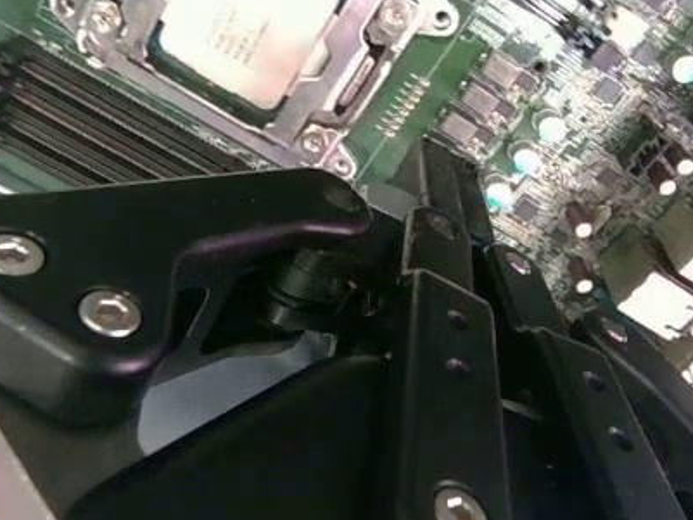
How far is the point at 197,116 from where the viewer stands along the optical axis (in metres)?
0.216

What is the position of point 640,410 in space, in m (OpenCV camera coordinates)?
(0.045, 0.023, 0.103)

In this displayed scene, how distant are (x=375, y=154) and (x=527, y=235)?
5.9 cm

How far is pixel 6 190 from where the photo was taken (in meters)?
0.231

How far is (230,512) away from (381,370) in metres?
0.030

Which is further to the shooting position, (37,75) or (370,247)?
(37,75)

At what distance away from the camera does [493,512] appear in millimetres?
66

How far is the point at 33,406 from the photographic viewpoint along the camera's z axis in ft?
0.233

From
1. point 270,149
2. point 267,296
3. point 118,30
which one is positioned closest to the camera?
point 267,296

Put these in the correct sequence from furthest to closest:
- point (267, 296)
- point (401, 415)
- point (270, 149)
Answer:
point (270, 149) → point (267, 296) → point (401, 415)

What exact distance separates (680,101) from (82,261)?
186 millimetres

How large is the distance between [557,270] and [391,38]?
10.0cm

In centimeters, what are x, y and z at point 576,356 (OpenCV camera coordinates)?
(3.3, 1.4, 9.6)

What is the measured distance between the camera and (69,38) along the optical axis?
20.7 centimetres

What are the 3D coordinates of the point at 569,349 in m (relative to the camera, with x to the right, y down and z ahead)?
(0.032, 0.013, 0.097)

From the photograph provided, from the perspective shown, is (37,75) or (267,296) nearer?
(267,296)

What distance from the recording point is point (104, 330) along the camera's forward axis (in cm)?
7.0

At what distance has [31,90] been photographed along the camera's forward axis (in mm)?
214

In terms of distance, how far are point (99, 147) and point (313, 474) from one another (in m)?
0.181

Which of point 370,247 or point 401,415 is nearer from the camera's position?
point 401,415

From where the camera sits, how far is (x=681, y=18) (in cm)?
18.7

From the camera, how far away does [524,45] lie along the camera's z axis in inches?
7.70
